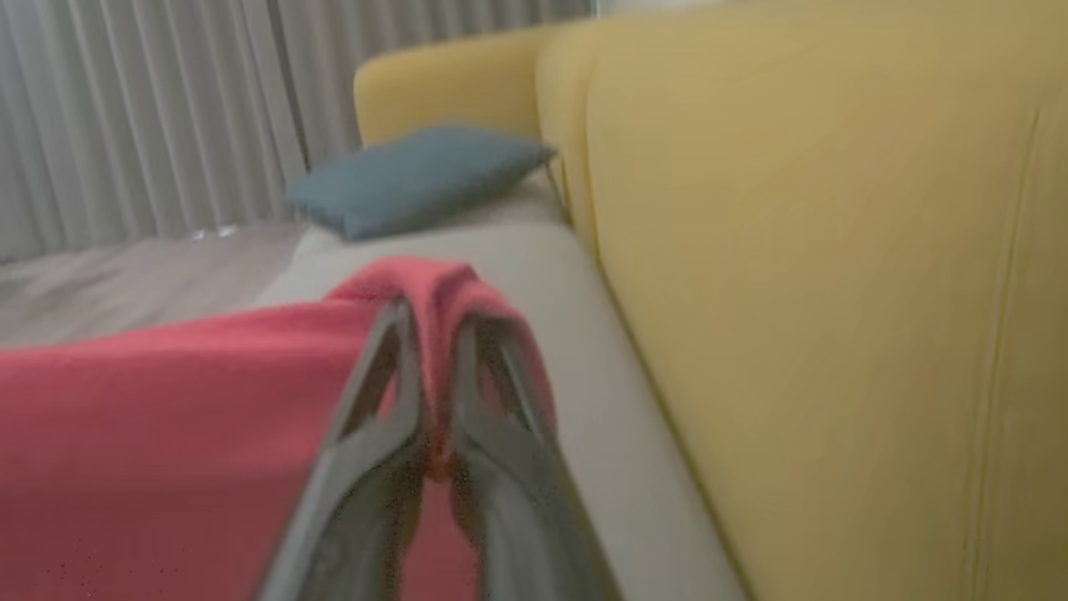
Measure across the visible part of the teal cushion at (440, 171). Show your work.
Physical size ~ 48.6 cm
Endpoints: (311, 218), (532, 139)
Size in the image = sqrt((532 - 311)**2 + (218 - 139)**2) = 235 px
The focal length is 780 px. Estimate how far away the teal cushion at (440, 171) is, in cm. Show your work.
Depth = focal length * physical size / size in the image = 780 * 48.6 / 235 = 161.3 cm
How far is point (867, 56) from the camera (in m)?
0.406
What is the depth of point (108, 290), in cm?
296.4
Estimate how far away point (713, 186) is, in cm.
55.4
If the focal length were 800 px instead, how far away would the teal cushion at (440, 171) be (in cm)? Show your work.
Depth = focal length * physical size / size in the image = 800 * 48.6 / 235 = 165.4 cm
